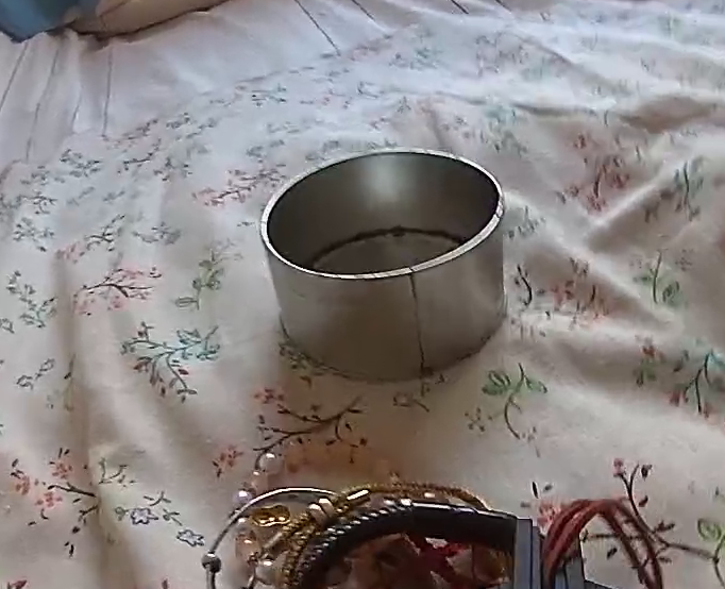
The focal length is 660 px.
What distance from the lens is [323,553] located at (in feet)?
0.51

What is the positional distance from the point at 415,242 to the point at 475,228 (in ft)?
0.12

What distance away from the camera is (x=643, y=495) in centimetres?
17.9

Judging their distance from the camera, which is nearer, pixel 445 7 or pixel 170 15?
pixel 445 7

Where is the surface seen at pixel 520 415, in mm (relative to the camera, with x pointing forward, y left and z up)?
(224, -55, -43)

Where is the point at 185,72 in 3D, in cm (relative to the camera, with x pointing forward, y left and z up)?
(65.7, 19.8, 23.5)

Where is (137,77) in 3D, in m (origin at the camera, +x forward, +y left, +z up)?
(0.694, 0.267, 0.248)

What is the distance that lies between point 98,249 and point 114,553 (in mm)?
224

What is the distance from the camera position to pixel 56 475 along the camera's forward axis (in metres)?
0.26

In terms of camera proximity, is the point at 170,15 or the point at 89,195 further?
the point at 170,15

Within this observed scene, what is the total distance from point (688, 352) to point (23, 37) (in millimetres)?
897

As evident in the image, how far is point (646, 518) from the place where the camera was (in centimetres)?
17.4

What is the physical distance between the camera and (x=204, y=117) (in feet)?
1.73

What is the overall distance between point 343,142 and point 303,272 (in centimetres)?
18.8

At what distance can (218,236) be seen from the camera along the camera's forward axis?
1.139 ft

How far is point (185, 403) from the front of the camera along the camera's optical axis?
10.05 inches

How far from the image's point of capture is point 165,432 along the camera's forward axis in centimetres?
24.7

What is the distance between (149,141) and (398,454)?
412 millimetres

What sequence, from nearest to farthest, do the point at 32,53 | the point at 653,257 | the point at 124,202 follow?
1. the point at 653,257
2. the point at 124,202
3. the point at 32,53

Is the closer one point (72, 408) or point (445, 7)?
point (72, 408)

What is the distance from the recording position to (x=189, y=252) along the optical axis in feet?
1.14

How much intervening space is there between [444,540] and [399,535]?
1.4 cm

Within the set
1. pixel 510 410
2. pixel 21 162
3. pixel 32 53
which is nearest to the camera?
pixel 510 410
